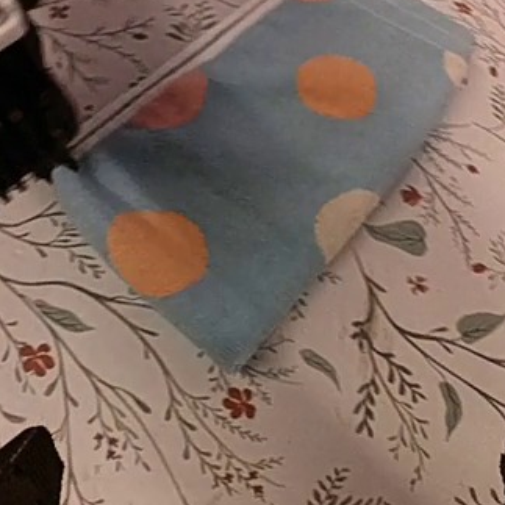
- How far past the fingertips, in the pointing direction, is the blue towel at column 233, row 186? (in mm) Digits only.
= 161
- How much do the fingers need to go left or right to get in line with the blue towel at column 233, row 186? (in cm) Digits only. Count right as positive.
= -2.0
